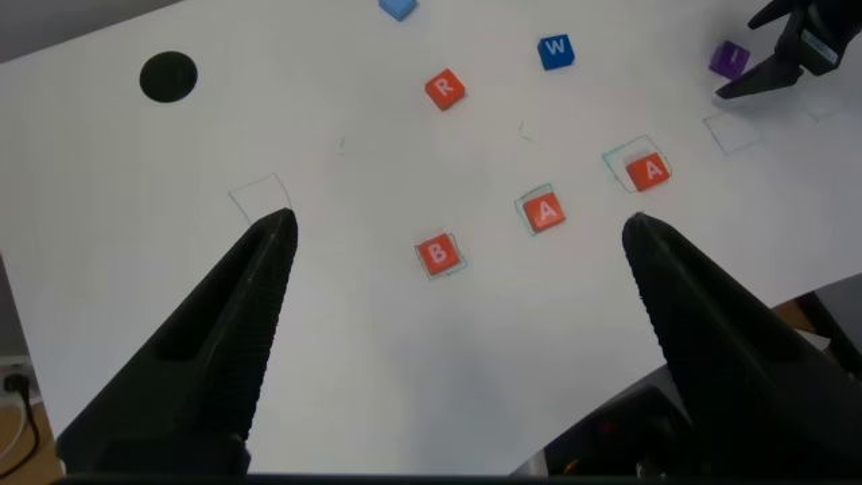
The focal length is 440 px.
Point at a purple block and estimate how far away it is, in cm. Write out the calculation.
Position in the image: (732, 55)
Edge pixels: (722, 75), (736, 46)
Apparent size = sqrt((736 - 722)^2 + (75 - 46)^2) = 32 px
Real size ≈ 3.3 cm
Depth = focal length * real size / apparent size = 440 * 3.3 / 32 = 45.4 cm
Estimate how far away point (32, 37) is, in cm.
46.9
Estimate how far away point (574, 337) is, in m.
0.413
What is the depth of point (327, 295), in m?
0.412
